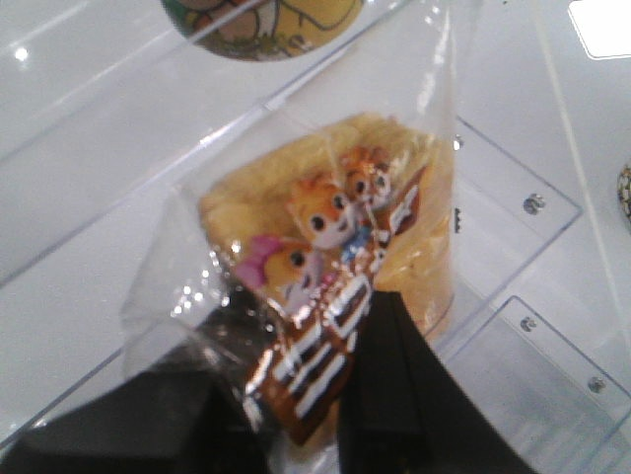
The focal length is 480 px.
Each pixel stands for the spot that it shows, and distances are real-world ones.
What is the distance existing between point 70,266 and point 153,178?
0.08m

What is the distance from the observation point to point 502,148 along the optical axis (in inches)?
14.14

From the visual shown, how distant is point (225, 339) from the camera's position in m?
0.09

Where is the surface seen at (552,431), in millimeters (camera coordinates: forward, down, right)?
(269, 119, 130)

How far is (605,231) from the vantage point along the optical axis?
1.057ft

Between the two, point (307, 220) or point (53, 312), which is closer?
point (307, 220)

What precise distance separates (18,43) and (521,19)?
44.5cm

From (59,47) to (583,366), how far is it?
0.48 metres

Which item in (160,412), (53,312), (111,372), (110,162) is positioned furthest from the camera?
(110,162)

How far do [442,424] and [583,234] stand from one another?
0.30m

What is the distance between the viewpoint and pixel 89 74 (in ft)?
1.37

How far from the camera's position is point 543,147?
1.170 ft

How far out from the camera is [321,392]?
0.09 meters

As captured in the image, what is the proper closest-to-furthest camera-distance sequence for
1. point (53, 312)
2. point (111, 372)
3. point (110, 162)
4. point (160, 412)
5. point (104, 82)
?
point (160, 412) < point (111, 372) < point (53, 312) < point (110, 162) < point (104, 82)

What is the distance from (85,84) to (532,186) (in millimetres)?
366

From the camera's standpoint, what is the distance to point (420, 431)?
2.76 inches

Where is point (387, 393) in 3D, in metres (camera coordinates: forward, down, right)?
(0.078, 0.029, 0.012)

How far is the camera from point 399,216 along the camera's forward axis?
0.12 metres

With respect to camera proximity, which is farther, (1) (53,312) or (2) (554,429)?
(1) (53,312)

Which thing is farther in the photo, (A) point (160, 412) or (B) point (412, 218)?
(B) point (412, 218)

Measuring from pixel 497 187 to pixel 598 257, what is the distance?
77 millimetres

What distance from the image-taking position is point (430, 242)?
0.14m

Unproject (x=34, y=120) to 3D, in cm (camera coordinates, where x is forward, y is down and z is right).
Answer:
(39.6, -7.6, -22.9)
